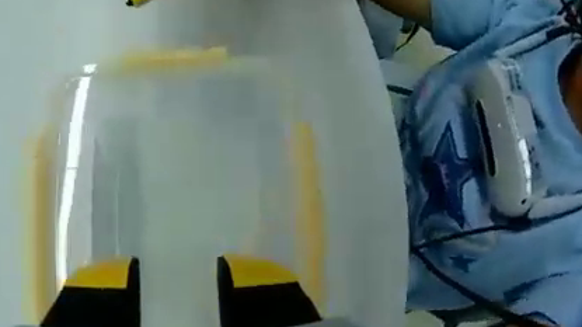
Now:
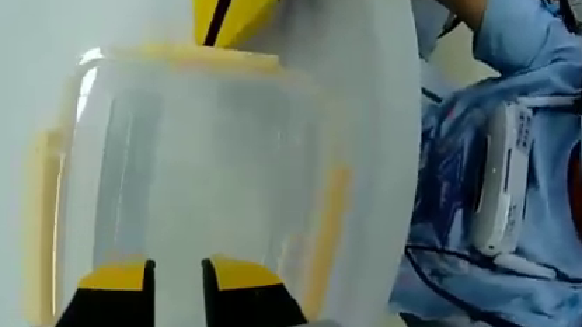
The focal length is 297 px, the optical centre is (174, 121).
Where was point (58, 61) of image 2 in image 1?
[43, 86]
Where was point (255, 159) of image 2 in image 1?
[233, 149]
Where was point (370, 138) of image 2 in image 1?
[340, 115]
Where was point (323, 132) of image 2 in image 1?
[292, 117]
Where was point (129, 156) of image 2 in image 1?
[115, 162]
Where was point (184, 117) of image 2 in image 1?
[161, 120]
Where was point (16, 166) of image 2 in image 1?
[9, 186]
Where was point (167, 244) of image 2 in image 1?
[161, 243]
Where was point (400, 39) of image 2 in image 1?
[351, 27]
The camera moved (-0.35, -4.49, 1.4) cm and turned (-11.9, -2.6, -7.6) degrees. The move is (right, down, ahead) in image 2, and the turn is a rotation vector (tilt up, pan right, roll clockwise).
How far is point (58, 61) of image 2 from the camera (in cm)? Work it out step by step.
Match in image 1: (43, 86)
Lens distortion: too large to triangulate
Depth by eye ≈ 21.2 cm
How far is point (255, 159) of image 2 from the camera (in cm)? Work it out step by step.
Match in image 1: (233, 149)
Lens distortion: small
With the camera's turn undone = (233, 149) rotated by (11.9, 2.6, 7.6) degrees = (247, 96)
Shift in y = 96 − 159 = -63 px
Pixels from centre = 96 − 121 = -25 px
Depth = (focal length × move down − pixels from centre × move ahead) ÷ shift = (297 × (-4.49) − (-25) × 1.4) ÷ (-63) = (-1333.53 − (-35)) ÷ (-63) = -1298.53 ÷ (-63) = 20.6 cm
